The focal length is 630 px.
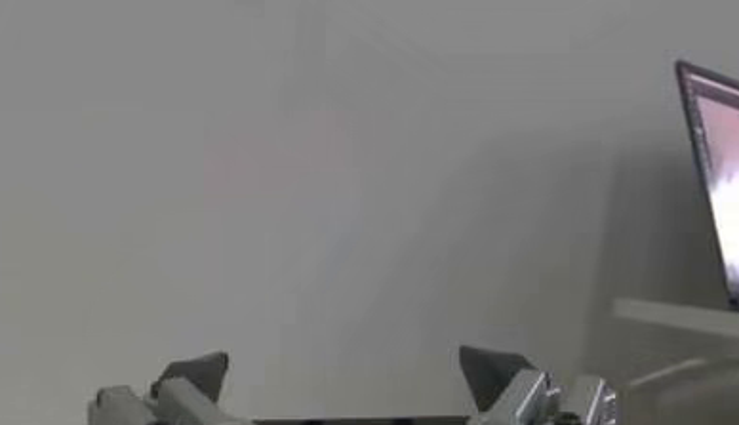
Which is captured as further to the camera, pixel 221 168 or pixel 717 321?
pixel 221 168

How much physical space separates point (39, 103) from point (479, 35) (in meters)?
0.430

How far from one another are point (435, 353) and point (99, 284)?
0.325 m

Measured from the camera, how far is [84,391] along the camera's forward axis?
1.714 feet

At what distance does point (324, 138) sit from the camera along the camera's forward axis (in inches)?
23.97

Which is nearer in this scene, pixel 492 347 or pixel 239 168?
pixel 239 168

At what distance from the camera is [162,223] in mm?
557

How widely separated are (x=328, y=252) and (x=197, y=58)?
219 mm

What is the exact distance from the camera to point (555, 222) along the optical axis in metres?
0.685

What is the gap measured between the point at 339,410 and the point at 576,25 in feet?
1.563

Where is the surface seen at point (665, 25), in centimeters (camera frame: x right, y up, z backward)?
(34.0, 21.5, -74.8)

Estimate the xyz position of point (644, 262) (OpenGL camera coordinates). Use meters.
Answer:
(0.305, -0.055, -0.715)

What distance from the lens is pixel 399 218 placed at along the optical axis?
628 mm

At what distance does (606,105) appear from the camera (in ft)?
2.350

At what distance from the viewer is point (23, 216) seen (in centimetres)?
52.1

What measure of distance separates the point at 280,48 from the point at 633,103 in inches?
15.94

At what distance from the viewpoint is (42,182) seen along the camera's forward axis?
52.8cm

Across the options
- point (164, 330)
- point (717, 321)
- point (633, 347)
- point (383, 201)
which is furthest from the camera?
point (633, 347)

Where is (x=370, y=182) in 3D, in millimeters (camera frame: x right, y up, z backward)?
(0, 30, -621)

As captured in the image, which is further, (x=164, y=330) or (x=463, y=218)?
(x=463, y=218)

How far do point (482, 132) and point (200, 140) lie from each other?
0.287 metres

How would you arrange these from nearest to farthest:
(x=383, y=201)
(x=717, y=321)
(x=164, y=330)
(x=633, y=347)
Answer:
(x=717, y=321), (x=164, y=330), (x=383, y=201), (x=633, y=347)

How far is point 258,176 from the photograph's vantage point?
23.10 inches
